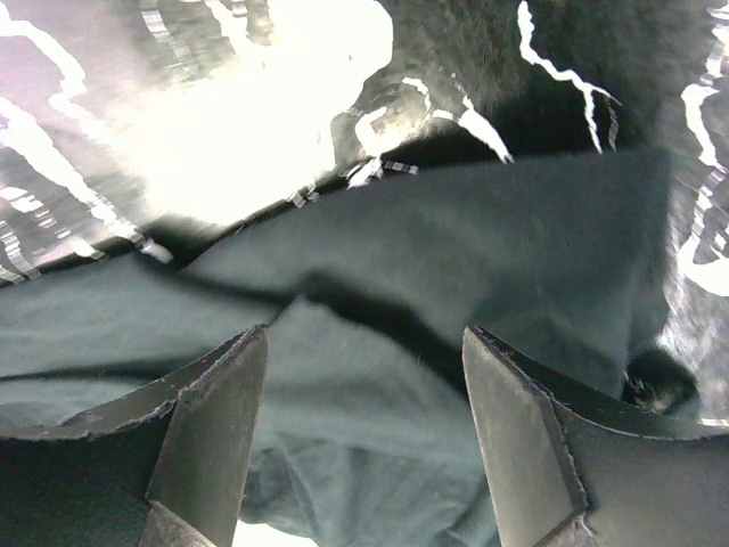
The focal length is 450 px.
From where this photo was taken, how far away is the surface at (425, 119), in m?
Approximately 0.120 m.
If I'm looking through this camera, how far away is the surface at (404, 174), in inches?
Approximately 4.9 in.
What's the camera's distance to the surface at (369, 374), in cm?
Approximately 17.7 cm.
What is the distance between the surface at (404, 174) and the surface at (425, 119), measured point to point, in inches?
Approximately 0.6 in.
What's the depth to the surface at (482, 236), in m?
Approximately 0.123 m.
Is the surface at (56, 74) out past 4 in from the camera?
Yes.
